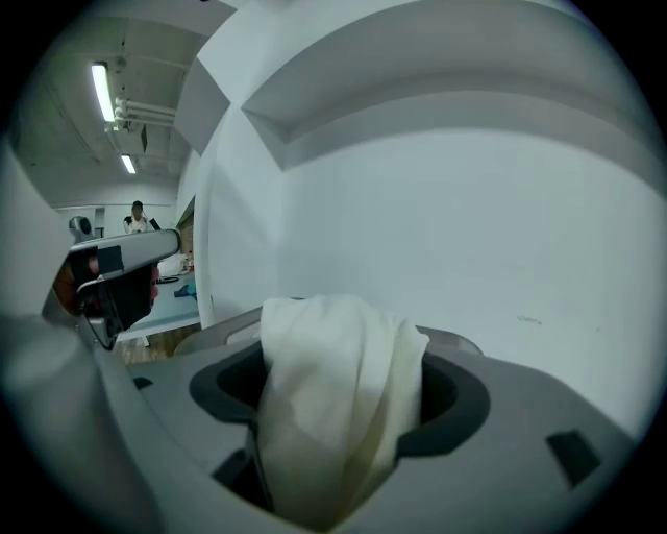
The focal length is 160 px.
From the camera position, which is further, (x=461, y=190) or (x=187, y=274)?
(x=187, y=274)

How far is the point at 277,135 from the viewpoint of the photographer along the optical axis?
377 mm

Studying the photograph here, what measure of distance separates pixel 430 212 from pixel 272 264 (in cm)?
41.4

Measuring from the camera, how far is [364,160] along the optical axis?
271 mm

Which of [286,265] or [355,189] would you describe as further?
[286,265]

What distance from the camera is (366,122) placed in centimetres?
25.4

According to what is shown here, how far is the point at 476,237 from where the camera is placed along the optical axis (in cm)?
17.8

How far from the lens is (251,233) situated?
38.5 centimetres

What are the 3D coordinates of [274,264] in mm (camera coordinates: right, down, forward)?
(-173, -5, 455)

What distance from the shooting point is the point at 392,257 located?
0.853 ft

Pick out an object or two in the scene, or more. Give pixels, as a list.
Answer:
- cream cloth (334,408)

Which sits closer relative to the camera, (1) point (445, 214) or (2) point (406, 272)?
(1) point (445, 214)

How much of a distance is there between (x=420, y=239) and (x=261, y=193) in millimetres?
400

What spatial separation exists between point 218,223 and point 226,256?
0.080 meters

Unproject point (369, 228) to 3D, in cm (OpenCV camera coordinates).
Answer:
(6.8, -6.8, 28.1)

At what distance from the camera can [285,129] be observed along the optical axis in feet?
1.269

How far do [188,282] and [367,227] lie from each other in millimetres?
1392

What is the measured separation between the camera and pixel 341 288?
0.329 meters
